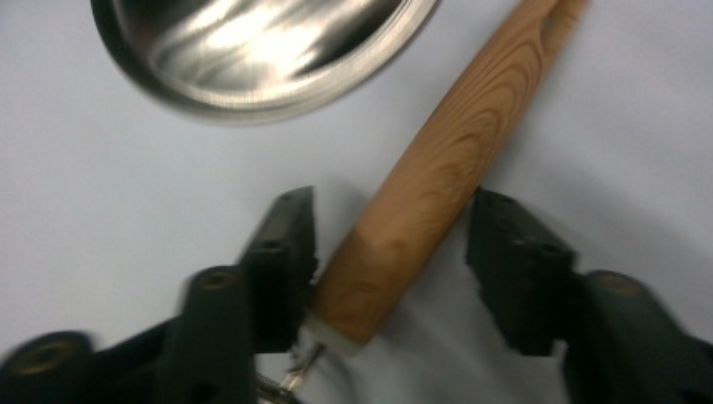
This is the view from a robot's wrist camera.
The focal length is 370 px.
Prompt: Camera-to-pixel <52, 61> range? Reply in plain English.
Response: I'd say 155 mm.

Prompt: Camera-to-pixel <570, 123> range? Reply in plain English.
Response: I'd say 109 mm.

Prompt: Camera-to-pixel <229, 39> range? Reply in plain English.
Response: I'd say 135 mm.

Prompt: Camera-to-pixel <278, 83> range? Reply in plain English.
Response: I'd say 129 mm.

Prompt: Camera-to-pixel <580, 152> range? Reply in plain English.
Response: I'd say 107 mm.

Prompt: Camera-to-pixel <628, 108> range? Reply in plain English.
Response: I'd say 106 mm.

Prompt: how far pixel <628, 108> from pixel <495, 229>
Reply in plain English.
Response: roughly 66 mm

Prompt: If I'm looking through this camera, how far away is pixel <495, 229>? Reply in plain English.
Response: It's roughly 79 mm from the lens.

